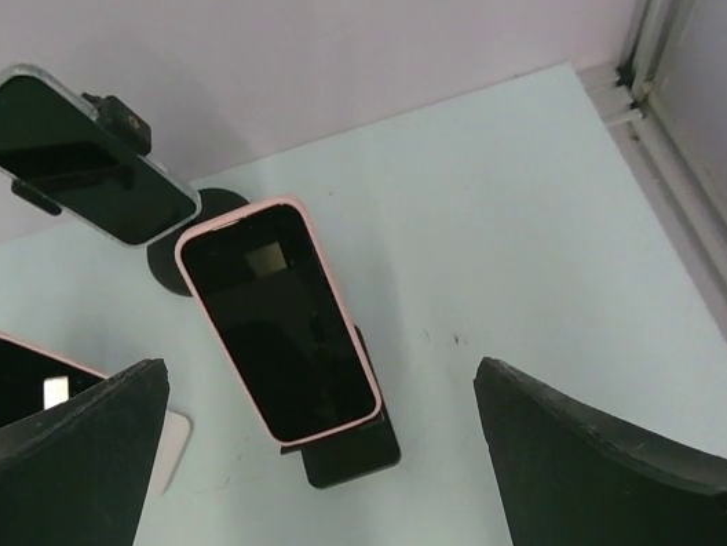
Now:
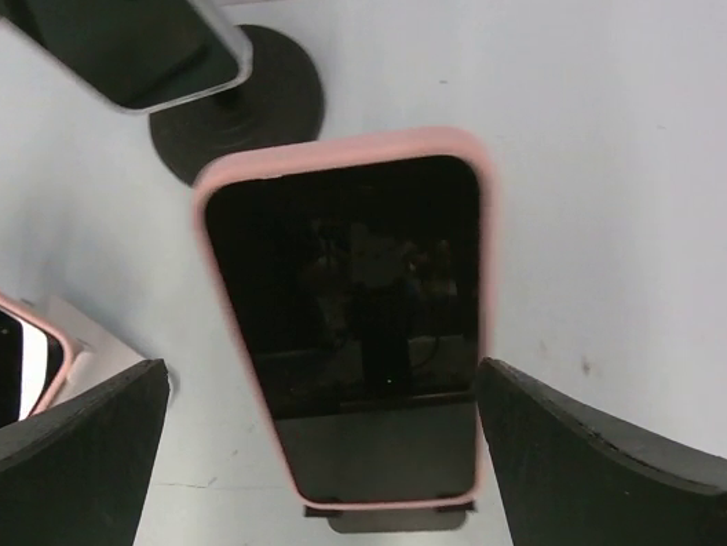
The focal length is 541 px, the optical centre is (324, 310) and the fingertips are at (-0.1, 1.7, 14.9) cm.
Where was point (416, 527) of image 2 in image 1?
[372, 470]
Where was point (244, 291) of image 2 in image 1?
[211, 297]
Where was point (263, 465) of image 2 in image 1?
[259, 460]
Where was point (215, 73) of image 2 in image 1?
[184, 213]
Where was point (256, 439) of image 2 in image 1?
[253, 443]
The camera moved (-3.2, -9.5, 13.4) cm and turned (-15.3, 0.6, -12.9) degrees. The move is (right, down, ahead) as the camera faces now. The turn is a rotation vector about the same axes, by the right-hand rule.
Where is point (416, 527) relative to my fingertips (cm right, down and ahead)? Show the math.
In image 1: (372, 470)
Lens distortion: small
With the camera's turn undone = (372, 470) rotated by (15.3, -0.6, 12.9) degrees = (345, 328)
Disparity in y = 328 - 527 = -199 px
Pixels from centre = 328 - 310 = 18 px
Depth = (focal length · move down - pixels from centre · move ahead) / disparity = (541 · (-9.5) - 18 · 13.4) / (-199) = (-5139.5 - 241.2) / (-199) = -5380.7 / (-199) = 27.0 cm
Right of the camera = (x - centre x) · depth / focal length = (416 - 324) · 27.0 / 541 = 4.6 cm
Down from the camera = (y - centre y) · depth / focal length = (527 - 310) · 27.0 / 541 = 10.8 cm
From the fingertips = (right, down, depth) - fingertips = (4.6, 10.8, 27.0) - (-0.1, 1.7, 14.9) = (4.7, 9.1, 12.1) cm
Between the fingers? no
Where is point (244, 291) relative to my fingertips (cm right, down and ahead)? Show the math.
In image 1: (211, 297)
Lens distortion: small
With the camera's turn undone = (211, 297) rotated by (15.3, -0.6, 12.9) degrees = (222, 121)
Disparity in y = 121 - 291 = -170 px
Pixels from centre = 121 - 310 = -189 px
Depth = (focal length · move down - pixels from centre · move ahead) / disparity = (541 · (-9.5) - (-189) · 13.4) / (-170) = (-5139.5 - (-2532.6)) / (-170) = -2606.9 / (-170) = 15.3 cm
Right of the camera = (x - centre x) · depth / focal length = (244 - 324) · 15.3 / 541 = -2.3 cm
Down from the camera = (y - centre y) · depth / focal length = (291 - 310) · 15.3 / 541 = -0.5 cm
From the fingertips = (right, down, depth) - fingertips = (-2.3, -0.5, 15.3) - (-0.1, 1.7, 14.9) = (-2.2, -2.2, 0.4) cm
Between the fingers? no
